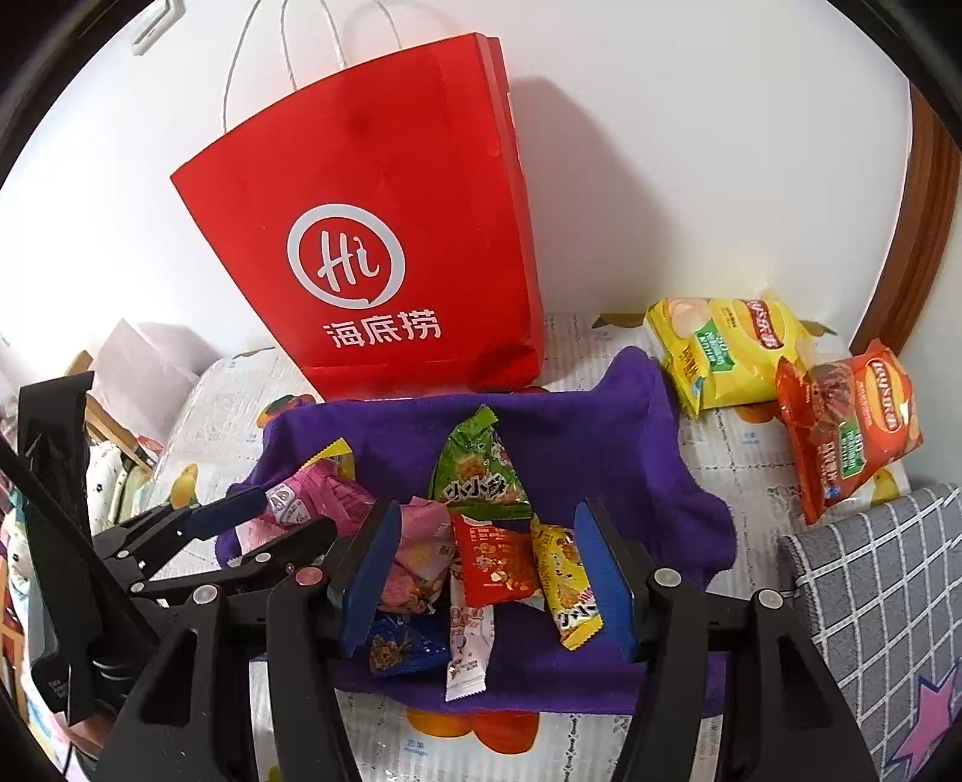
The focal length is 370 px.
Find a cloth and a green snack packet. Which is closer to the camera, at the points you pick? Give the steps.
Cloth: at (606, 441), depth ~ 25.9 cm
Green snack packet: at (475, 479), depth ~ 23.3 cm
Compare the depths: 23.3 < 25.9
Closer: green snack packet
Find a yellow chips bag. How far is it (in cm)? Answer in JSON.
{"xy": [723, 346], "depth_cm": 24.4}
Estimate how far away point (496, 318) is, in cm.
24.7
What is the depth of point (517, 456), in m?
0.273
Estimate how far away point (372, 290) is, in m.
0.231
